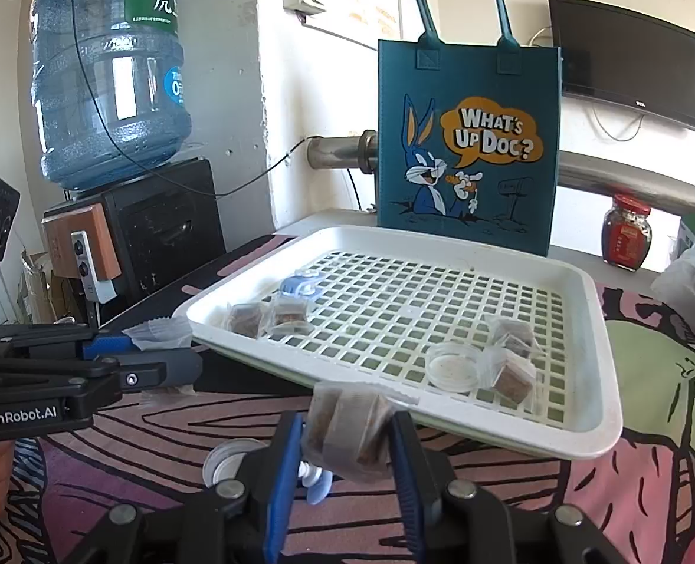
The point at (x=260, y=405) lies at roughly 22.1 cm from the camera.
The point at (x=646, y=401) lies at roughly 18.9 cm from the camera.
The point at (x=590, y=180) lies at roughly 45.7 cm from the camera.
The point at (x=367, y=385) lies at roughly 12.0 cm from the camera.
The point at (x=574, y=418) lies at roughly 17.6 cm from the camera.
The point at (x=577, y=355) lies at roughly 22.6 cm from the camera.
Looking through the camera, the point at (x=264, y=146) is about 55.3 cm away.
